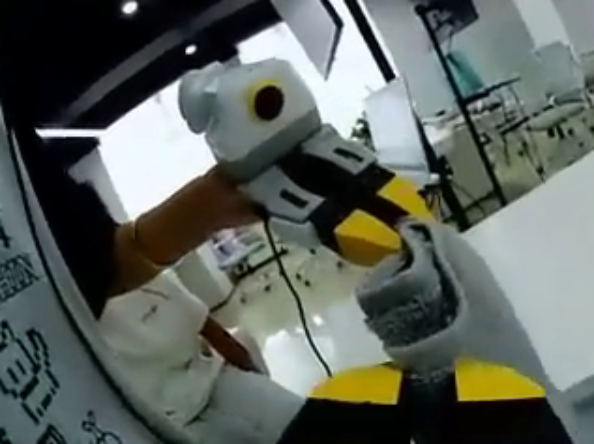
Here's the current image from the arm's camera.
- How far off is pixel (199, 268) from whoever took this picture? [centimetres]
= 447.6
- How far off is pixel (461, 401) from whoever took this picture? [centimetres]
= 8.2
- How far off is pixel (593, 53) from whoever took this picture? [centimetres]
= 272.5
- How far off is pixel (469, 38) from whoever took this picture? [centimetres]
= 429.6
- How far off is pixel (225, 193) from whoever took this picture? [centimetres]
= 31.4
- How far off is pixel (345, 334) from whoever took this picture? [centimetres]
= 71.0
